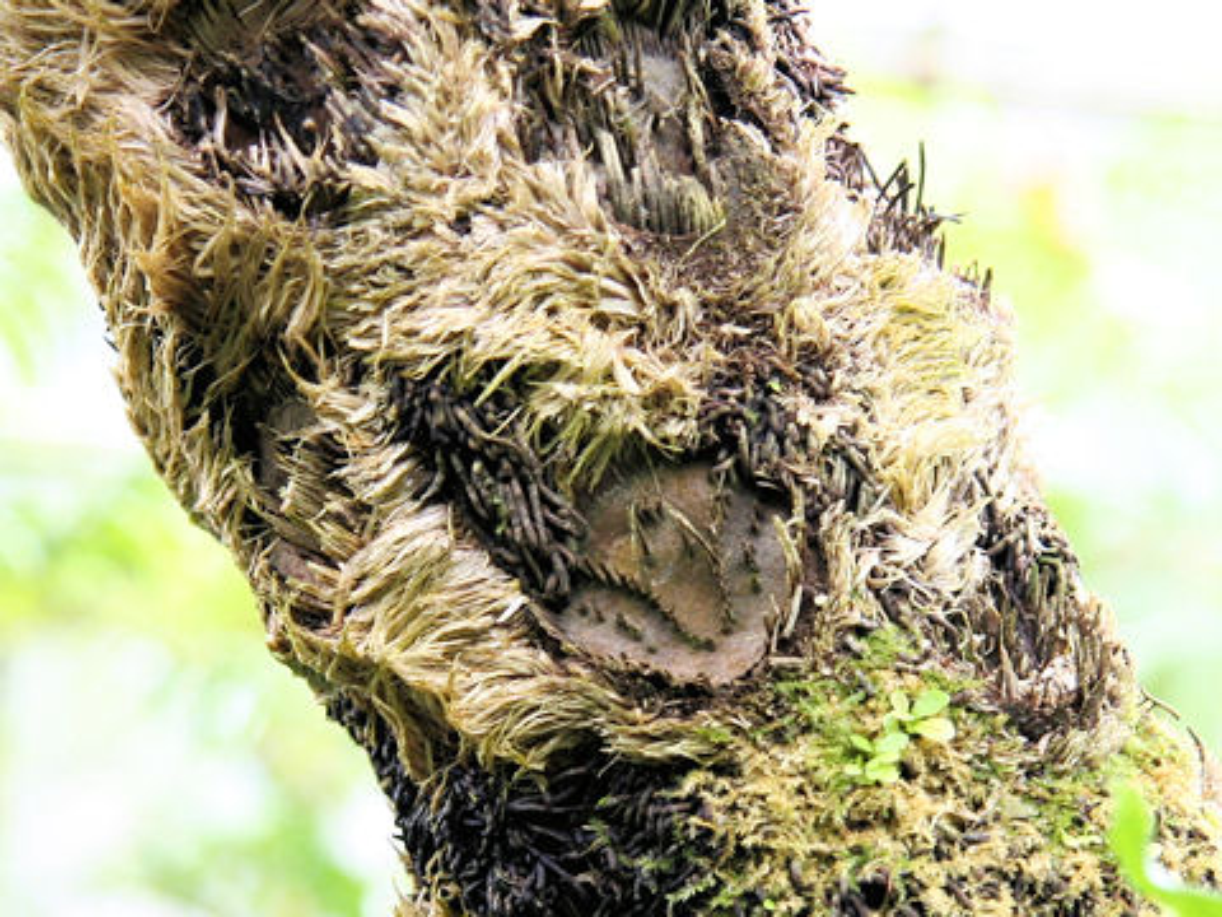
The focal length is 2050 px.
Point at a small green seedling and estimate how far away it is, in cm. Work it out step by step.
Pixel: (899, 734)
Opposite edges: (849, 775), (945, 694)
Span in pixels = sqrt((945 - 849)**2 + (775 - 694)**2) = 126 px
Real span ~ 2.6 cm
Depth = focal length * real span / span in pixels = 2050 * 2.6 / 126 = 42.3 cm
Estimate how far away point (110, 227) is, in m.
0.474
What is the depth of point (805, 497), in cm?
43.6
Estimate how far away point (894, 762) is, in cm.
41.9
